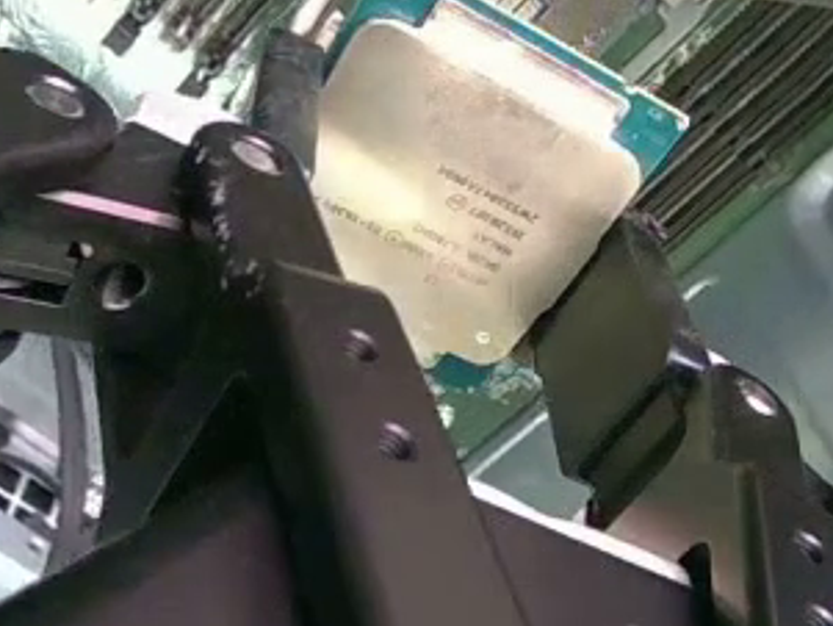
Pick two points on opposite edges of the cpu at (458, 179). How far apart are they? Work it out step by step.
Real size ≈ 4.1 cm
Edges: (322, 100), (590, 256)
Size in pixels = √((590 - 322)² + (256 - 100)²) = 310 px
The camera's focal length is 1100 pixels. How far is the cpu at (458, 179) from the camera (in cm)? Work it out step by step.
Depth = focal length · real size / size in pixels = 1100 · 4.1 / 310 = 14.5 cm
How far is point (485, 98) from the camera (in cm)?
13.5
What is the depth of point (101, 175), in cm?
10.6
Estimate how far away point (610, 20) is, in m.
0.27
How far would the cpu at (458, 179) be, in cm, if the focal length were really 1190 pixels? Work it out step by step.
Depth = focal length · real size / size in pixels = 1190 · 4.1 / 310 = 15.7 cm
